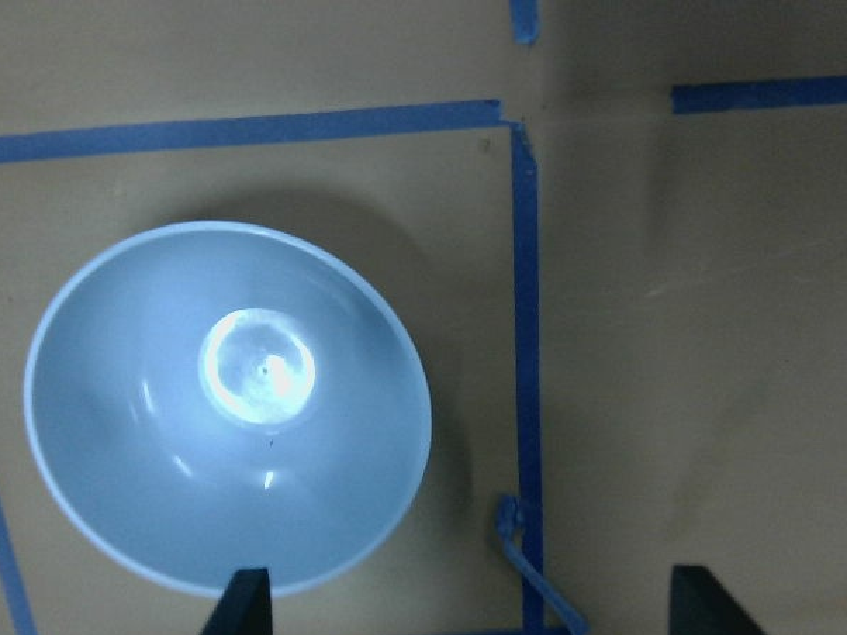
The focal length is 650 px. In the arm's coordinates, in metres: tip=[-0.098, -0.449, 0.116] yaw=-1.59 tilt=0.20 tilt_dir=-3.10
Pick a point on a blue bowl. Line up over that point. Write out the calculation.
Blue bowl: pixel (227, 393)
Where the gripper would land: (448, 392)
Offset right in the image ≈ -0.093 m
Offset up in the image ≈ 0.001 m
Image right, in the arm's axes = (cos(yaw), sin(yaw)) = (cos(-1.59), sin(-1.59)) = (-0.019, -1.000)
Image up, in the arm's axes = (-sin(yaw), cos(yaw)) = (1.000, -0.019)
Move = offset right · image right + offset up · image up = -0.093 · (-0.019, -1.000) + 0.001 · (1.000, -0.019) = (0.003, 0.093) m
Goal = tip + move = (-0.098, -0.449) + (0.003, 0.093) = (-0.095, -0.356) m
Distance to move = √(0.003² + 0.093²) = 0.093 m
Lined up before the move (within 0.02 m)? 0.093 ≥ 0.02, so no
